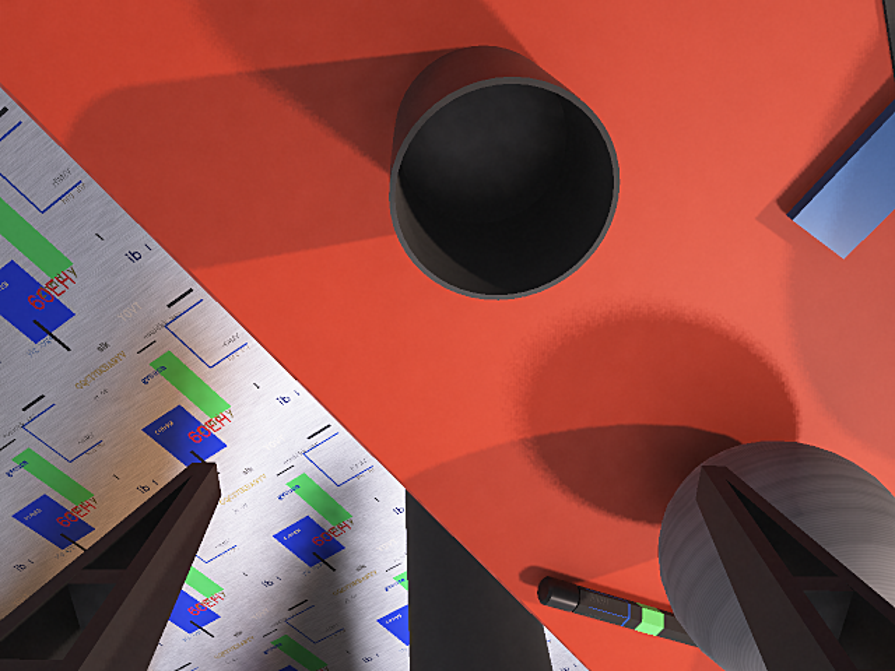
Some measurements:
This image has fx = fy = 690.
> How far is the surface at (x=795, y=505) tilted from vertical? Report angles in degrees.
Roughly 13°
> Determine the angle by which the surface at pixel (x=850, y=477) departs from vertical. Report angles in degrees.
Roughly 0°
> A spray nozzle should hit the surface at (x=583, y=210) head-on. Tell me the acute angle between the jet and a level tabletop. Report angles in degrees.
Roughly 1°
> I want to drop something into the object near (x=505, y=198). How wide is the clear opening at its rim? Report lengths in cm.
Roughly 4 centimeters
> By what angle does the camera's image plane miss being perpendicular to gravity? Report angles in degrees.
Roughly 32°
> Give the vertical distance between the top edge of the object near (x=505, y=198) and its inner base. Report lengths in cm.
Roughly 3 centimeters
